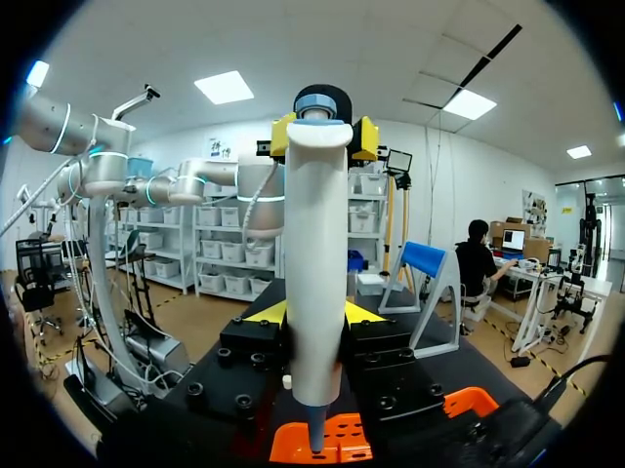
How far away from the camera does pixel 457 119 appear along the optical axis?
2.180 meters

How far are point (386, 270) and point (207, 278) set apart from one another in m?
2.127

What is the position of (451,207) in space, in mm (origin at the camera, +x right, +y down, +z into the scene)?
(2049, -312, 2638)

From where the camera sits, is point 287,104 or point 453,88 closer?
point 453,88

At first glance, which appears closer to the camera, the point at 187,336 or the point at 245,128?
the point at 187,336

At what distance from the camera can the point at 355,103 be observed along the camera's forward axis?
233.1 cm

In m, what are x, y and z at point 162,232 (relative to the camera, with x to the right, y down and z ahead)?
(-2.662, 0.083, 2.842)

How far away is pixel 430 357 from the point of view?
0.378 meters

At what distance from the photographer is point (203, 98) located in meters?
2.026

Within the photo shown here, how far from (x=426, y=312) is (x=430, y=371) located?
0.148m

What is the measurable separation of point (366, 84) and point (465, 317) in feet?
9.357

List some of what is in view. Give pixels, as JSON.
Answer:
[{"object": "pipette", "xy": [313, 273]}]

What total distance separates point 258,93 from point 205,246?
6.747 ft

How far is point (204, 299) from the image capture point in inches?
89.93

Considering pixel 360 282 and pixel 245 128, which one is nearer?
pixel 360 282

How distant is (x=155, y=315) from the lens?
5.225 feet

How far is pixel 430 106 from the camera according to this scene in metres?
2.063

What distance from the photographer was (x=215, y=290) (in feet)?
7.522
